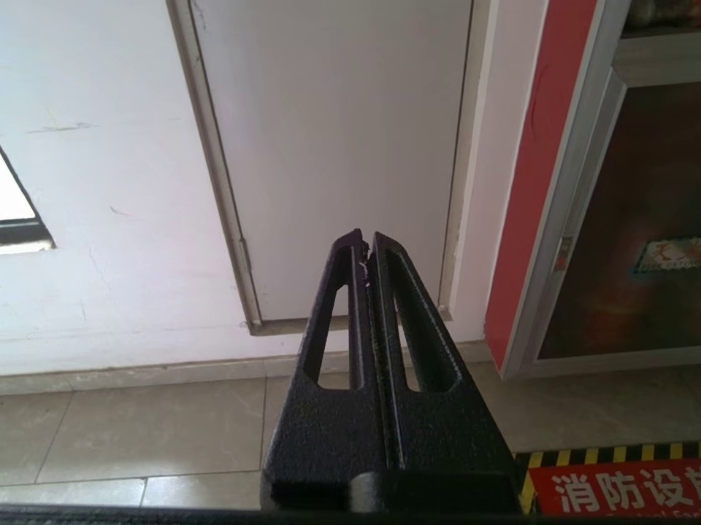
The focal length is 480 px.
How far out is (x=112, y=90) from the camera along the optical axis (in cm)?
89.1

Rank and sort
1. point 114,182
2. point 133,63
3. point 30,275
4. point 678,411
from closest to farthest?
1. point 133,63
2. point 114,182
3. point 30,275
4. point 678,411

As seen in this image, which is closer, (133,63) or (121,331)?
(133,63)

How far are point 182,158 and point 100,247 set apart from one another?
346mm

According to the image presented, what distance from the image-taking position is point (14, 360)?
138.2 cm

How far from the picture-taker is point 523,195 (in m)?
1.014

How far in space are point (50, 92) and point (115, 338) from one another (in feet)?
2.380

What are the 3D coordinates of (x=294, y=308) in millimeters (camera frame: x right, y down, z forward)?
(-161, 129, 1345)

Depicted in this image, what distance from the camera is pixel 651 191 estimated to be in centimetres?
90.3

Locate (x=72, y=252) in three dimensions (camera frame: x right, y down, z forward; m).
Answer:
(-0.691, -0.025, 1.135)

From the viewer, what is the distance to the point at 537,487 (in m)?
1.179

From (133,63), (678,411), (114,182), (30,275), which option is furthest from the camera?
(678,411)

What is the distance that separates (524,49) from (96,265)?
108.3 cm

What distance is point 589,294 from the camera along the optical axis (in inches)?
42.30

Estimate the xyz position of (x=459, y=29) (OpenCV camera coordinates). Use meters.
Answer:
(0.202, -0.436, 0.898)

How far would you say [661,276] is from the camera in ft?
3.450

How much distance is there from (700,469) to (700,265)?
0.536m

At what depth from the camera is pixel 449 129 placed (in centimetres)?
102.3

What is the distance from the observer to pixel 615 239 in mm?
974

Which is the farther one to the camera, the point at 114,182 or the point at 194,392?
the point at 194,392

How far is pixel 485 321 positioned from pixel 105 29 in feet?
3.694

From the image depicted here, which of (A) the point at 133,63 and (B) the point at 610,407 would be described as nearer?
(A) the point at 133,63

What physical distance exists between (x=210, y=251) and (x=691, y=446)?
1307 mm
